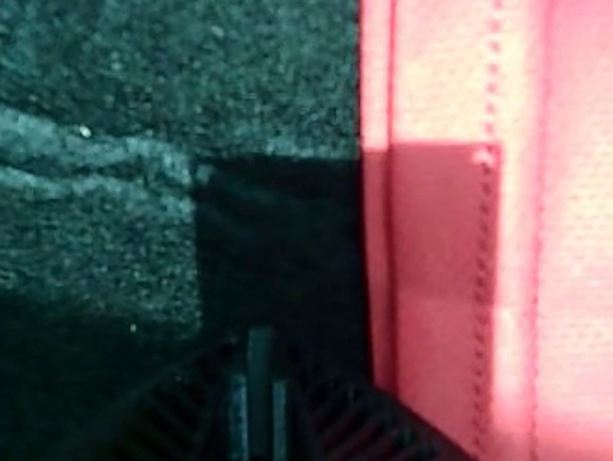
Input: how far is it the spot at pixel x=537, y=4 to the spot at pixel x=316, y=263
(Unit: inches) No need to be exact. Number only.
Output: 2
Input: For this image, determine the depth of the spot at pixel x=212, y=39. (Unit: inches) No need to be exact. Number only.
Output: 5
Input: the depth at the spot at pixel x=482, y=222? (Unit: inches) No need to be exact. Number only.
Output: 5
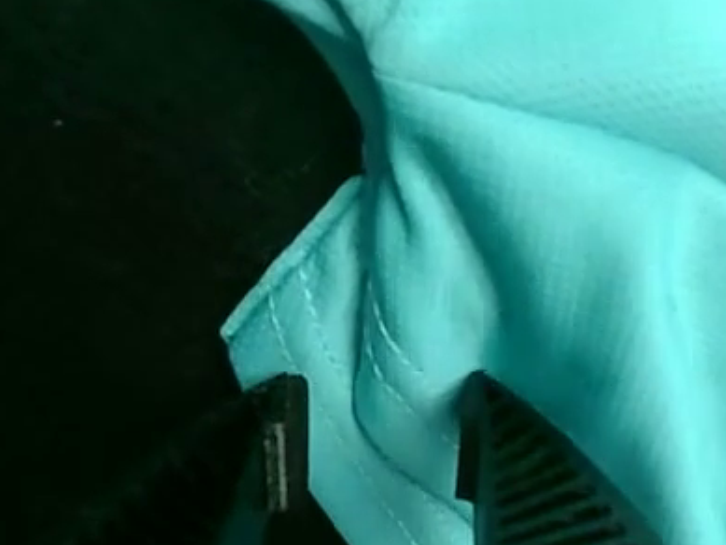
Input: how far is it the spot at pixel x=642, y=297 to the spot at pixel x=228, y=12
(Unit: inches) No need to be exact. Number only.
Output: 3
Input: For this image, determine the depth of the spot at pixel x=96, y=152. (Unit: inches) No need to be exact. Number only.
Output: 5
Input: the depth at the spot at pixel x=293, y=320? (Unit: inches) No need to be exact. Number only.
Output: 5
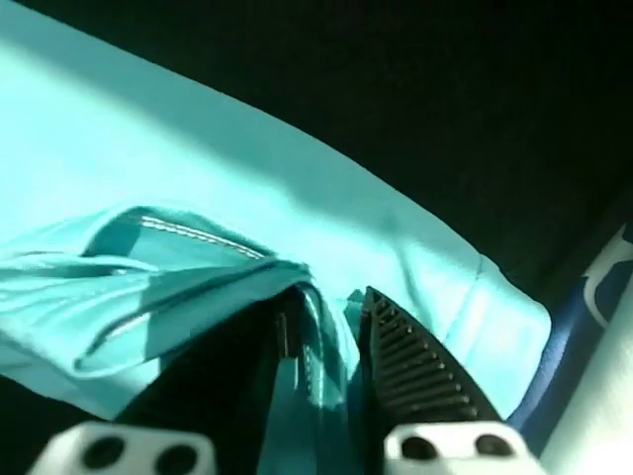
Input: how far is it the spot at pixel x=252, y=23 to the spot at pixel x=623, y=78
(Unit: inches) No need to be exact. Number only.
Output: 5
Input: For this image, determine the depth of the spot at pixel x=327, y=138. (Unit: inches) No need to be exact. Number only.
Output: 6
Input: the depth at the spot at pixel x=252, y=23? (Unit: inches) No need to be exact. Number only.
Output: 5
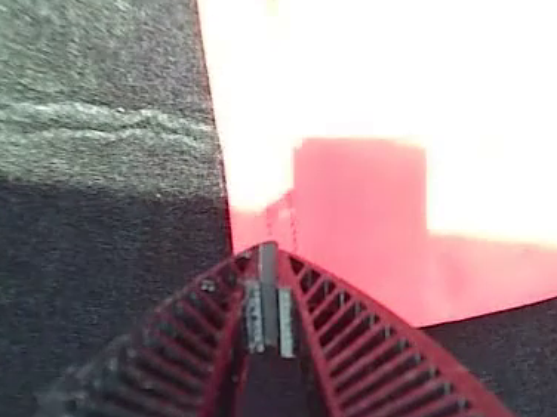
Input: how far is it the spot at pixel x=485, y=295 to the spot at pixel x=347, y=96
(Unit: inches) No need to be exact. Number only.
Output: 3
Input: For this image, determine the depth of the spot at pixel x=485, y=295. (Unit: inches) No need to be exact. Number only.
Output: 8
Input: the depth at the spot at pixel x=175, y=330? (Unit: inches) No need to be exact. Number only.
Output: 4
